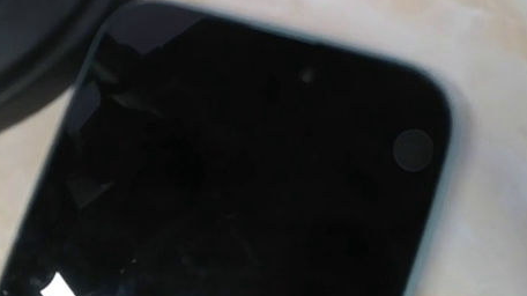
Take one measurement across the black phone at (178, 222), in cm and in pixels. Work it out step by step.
Real span ≈ 7.1 cm
Edges: (38, 183), (413, 288)
Span in pixels = √((413 - 38)² + (288 - 183)²) = 389 px
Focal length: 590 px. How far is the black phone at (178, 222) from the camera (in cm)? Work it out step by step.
Depth = focal length × real span / span in pixels = 590 × 7.1 / 389 = 10.8 cm
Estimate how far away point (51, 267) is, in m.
0.105
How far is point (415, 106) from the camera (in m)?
0.102
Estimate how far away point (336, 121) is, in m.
0.103
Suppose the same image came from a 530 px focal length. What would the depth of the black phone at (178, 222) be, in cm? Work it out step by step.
Depth = focal length × real span / span in pixels = 530 × 7.1 / 389 = 9.7 cm
